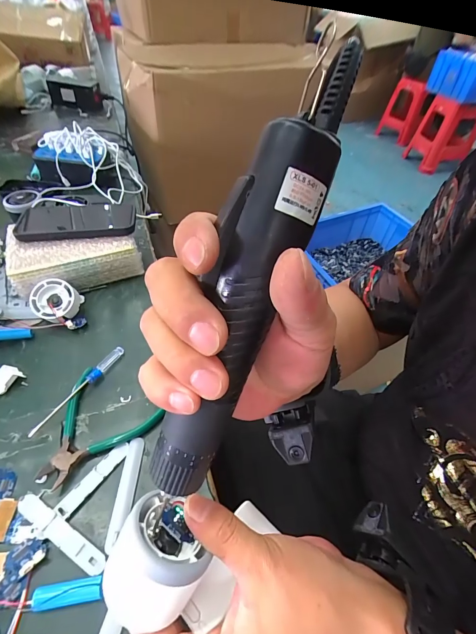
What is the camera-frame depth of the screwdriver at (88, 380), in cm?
35.7
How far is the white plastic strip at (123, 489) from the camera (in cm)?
29.1
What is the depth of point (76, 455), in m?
0.316
